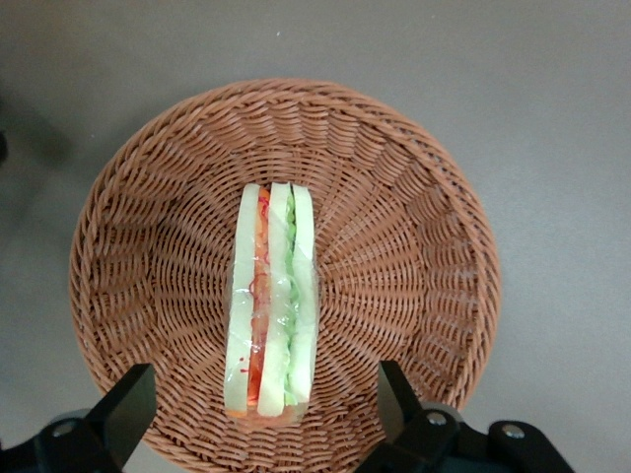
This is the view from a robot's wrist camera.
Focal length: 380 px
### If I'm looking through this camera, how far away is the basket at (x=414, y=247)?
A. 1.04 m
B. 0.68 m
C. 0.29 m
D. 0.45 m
C

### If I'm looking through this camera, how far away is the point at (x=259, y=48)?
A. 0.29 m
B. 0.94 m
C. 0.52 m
A

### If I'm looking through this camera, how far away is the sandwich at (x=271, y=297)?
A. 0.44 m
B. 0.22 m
B

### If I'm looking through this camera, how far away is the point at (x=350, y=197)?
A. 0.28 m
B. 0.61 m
A

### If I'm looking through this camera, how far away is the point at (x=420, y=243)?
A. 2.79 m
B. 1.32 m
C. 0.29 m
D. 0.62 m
C

